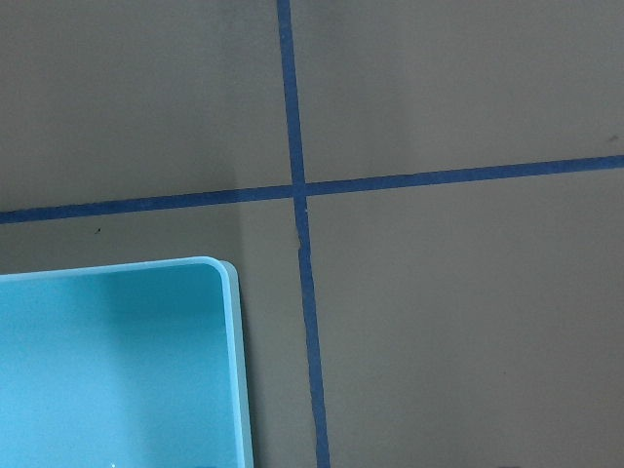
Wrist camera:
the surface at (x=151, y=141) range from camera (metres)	0.354
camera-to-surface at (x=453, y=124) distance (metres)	0.360
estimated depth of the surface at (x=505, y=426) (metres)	0.365
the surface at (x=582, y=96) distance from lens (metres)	0.362
